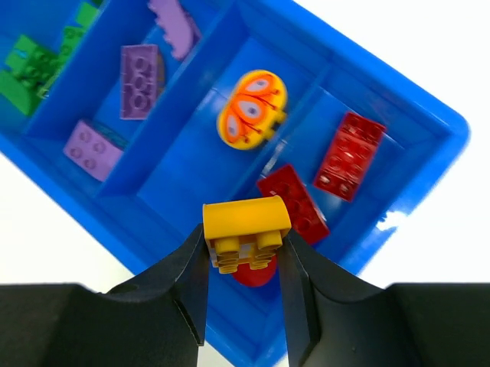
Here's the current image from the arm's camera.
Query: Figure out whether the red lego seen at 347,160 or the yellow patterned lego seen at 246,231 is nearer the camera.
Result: the yellow patterned lego
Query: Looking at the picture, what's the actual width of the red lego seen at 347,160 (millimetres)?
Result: 32 millimetres
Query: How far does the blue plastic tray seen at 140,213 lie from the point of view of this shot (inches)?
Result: 10.2 inches
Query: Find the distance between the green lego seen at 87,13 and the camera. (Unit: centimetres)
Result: 25.4 centimetres
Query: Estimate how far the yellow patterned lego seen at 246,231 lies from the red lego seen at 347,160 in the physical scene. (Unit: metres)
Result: 0.145 metres
